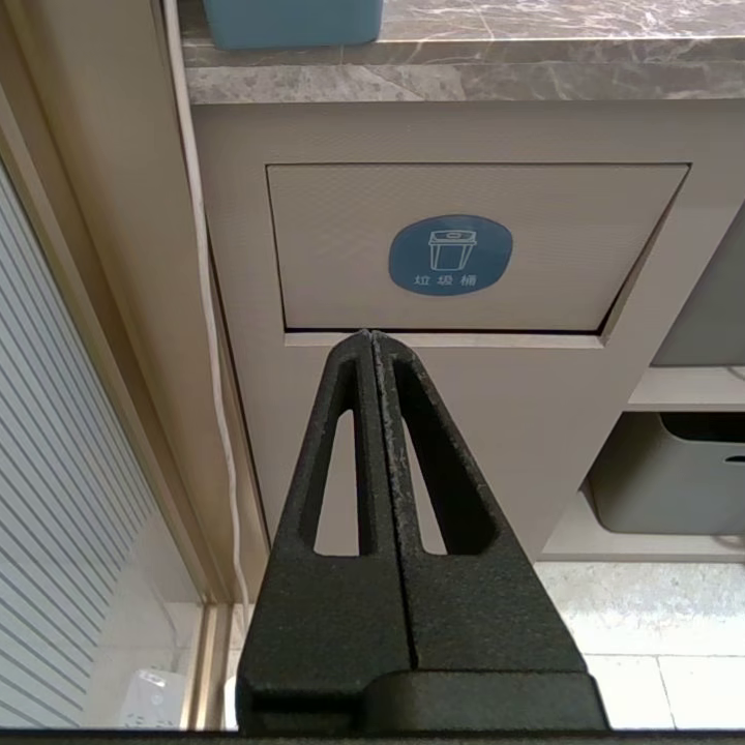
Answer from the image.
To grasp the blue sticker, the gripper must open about 10.1 cm.
